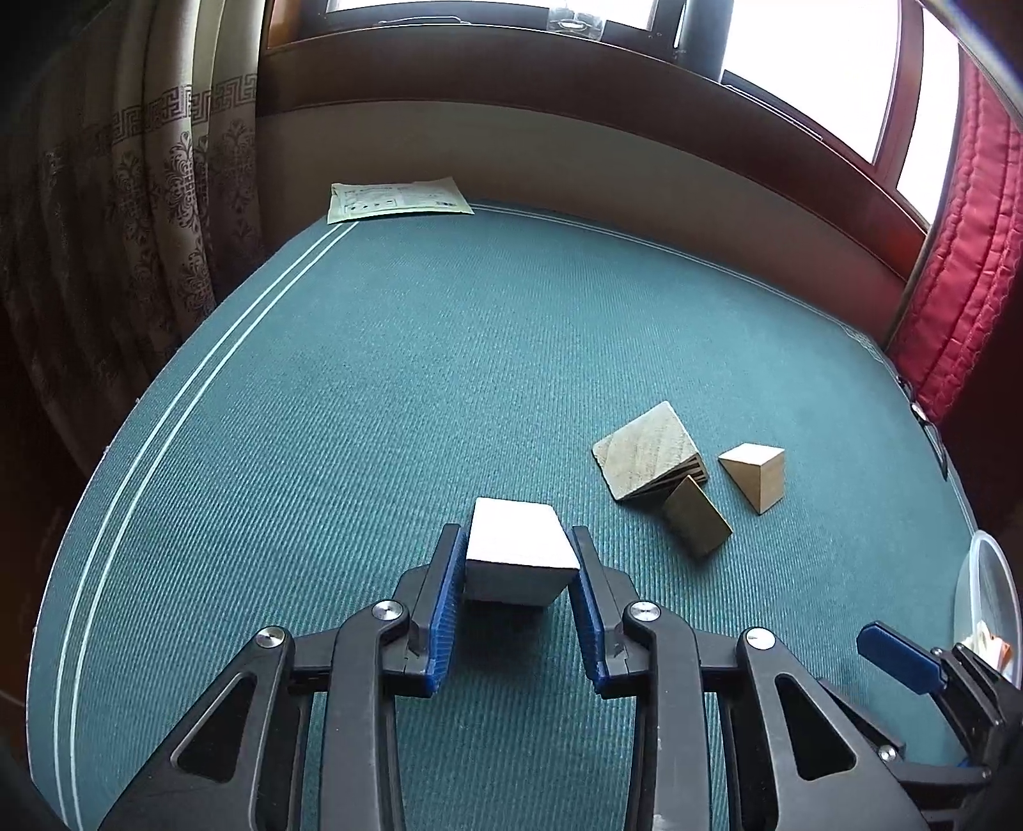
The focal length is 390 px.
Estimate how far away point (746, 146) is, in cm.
33.4
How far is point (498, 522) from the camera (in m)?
0.125
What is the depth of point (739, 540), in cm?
15.8
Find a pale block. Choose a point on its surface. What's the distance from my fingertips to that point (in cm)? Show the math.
Where the fingertips would meet: pixel (511, 534), depth ~ 13.1 cm
Pale block: pixel (518, 563), depth ~ 10.1 cm
Ahead = object depth - fingertip depth = 10.1 - 13.1 = -3.0 cm
Right of the fingertips ~ 0.2 cm
Down from the fingertips ~ 0.0 cm
Straight-line distance = sqrt(ahead**2 + right**2 + down**2) = sqrt((-3.0)**2 + 0.2**2 + 0.0**2) = 3.0 cm
